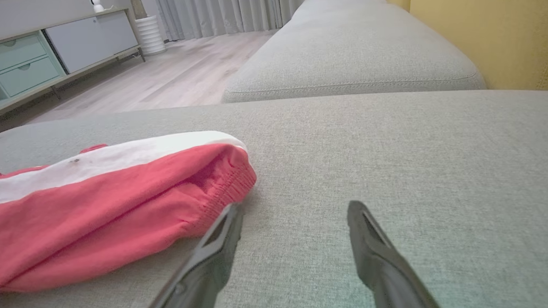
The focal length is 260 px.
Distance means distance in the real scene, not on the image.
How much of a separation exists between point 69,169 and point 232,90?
44.1 cm

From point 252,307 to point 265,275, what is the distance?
0.018 meters

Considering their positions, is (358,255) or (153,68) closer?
(358,255)

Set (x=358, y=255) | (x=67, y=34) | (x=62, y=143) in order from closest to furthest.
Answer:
(x=358, y=255)
(x=62, y=143)
(x=67, y=34)

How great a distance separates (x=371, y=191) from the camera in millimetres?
182

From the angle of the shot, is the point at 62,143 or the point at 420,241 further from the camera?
the point at 62,143

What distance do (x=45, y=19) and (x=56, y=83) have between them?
2.152ft

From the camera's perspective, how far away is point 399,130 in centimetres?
24.8

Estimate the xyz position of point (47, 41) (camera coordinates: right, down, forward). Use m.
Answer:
(-1.586, -0.787, 1.974)

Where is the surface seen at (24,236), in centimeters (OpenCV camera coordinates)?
(-15.1, 4.9, 15.6)

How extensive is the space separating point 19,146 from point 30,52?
204.6 centimetres

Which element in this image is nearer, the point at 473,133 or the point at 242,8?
the point at 473,133

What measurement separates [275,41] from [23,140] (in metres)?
0.667

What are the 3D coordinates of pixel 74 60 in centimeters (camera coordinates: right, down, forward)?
(-152.2, -70.8, 215.7)

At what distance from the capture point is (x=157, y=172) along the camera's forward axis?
167mm

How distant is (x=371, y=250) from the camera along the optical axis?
3.00 inches

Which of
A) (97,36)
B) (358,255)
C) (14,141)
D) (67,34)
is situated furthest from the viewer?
(97,36)

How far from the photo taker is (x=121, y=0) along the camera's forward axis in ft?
9.796

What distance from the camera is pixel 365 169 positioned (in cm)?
20.3

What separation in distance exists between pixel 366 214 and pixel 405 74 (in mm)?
492

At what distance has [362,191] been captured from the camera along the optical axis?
0.597 ft

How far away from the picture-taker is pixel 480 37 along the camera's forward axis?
579mm

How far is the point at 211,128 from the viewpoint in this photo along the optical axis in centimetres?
30.9
